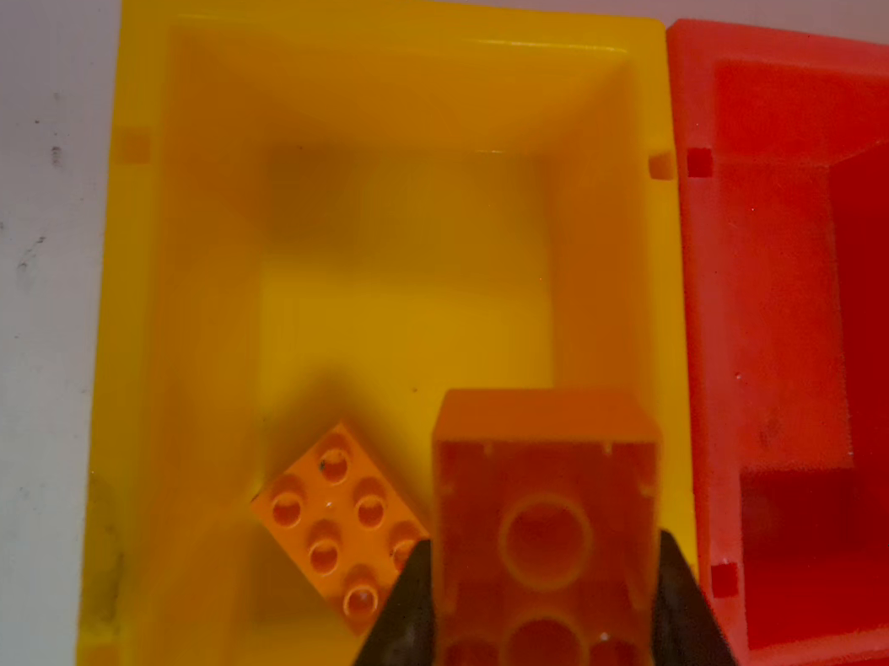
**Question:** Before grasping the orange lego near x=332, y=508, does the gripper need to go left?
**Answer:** Yes

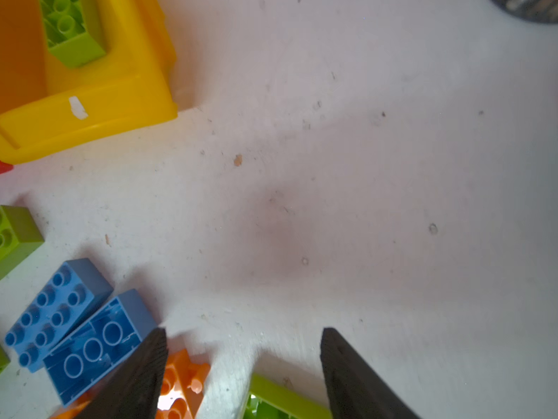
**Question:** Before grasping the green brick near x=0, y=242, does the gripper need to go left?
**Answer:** Yes

